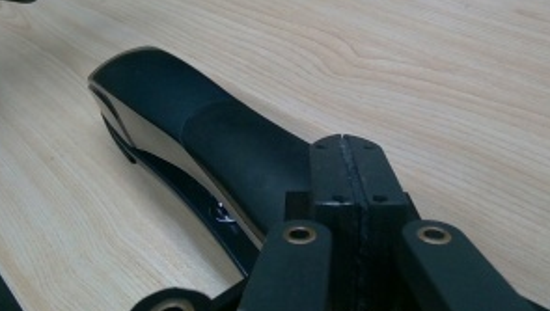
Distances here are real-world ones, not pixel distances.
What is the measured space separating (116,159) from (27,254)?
0.072 metres

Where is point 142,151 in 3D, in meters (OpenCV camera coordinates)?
(-0.074, -0.002, 0.236)

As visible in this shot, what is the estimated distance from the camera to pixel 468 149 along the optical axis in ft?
0.721

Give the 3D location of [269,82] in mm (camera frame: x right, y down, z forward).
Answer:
(-3, -53, 292)

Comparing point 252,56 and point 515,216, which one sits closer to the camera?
point 515,216

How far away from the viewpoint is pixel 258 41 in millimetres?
329

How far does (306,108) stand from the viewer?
26.7 centimetres

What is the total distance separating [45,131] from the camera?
1.002ft

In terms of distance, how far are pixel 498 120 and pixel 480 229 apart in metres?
0.077

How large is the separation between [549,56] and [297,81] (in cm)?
17.0

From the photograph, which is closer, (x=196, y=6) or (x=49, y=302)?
(x=49, y=302)

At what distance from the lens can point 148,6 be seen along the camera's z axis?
404 millimetres

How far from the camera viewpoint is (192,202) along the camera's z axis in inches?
8.17

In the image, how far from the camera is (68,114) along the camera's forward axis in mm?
314

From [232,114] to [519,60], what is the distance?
20.2cm

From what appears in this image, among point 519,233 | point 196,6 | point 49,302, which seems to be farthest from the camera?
point 196,6

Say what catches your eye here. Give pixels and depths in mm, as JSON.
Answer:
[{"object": "stapler", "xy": [192, 123], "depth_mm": 184}]

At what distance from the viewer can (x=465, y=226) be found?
0.192 metres
